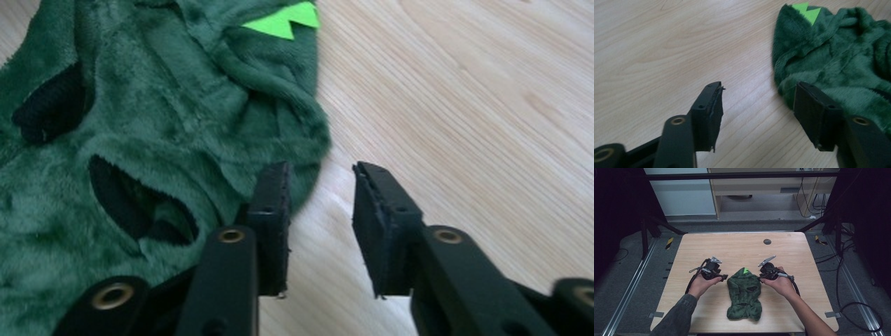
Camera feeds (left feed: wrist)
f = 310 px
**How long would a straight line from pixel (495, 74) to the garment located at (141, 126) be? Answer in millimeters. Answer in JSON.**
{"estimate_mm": 180}

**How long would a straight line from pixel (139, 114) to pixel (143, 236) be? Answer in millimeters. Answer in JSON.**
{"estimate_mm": 63}

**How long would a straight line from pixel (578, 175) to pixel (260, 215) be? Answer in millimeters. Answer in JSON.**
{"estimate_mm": 160}

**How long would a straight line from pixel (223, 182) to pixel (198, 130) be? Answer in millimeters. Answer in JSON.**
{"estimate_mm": 33}

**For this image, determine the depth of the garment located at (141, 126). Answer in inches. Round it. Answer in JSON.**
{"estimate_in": 5}

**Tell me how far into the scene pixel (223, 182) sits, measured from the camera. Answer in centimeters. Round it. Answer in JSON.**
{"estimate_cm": 12}

